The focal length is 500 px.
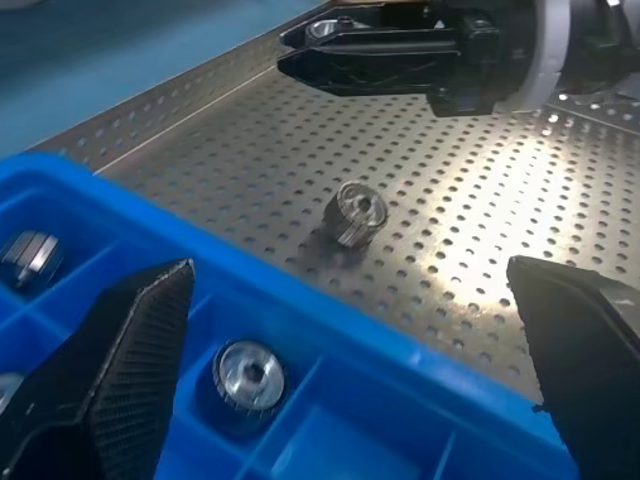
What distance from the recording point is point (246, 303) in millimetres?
205

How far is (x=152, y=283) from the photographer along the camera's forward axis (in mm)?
84

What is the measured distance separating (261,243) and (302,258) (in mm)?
27

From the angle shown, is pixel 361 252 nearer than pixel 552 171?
Yes

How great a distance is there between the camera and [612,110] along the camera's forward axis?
1.560ft

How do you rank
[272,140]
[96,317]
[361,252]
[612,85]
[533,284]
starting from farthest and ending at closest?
1. [272,140]
2. [361,252]
3. [612,85]
4. [533,284]
5. [96,317]

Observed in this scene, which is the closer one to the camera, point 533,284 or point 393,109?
point 533,284

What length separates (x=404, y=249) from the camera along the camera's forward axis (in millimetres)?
313

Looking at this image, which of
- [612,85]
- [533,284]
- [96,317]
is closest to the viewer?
[96,317]

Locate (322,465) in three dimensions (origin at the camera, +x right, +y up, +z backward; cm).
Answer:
(0.1, -8.8, -19.2)

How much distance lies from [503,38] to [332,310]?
12.8 cm

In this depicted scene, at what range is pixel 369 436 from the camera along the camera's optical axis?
0.667 ft

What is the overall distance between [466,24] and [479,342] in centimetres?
15.9

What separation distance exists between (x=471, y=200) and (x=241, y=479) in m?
0.26

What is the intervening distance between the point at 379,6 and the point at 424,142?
0.19 metres

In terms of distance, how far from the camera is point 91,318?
7.4cm

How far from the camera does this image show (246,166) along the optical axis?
360 millimetres

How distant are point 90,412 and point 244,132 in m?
0.35

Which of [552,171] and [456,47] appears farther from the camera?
[552,171]

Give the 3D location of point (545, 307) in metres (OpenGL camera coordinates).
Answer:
(0.041, -0.012, -0.091)

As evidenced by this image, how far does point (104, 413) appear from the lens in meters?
0.06

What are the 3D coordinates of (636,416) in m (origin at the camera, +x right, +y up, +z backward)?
(0.042, -0.024, -0.068)

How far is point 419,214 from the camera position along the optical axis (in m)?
0.34
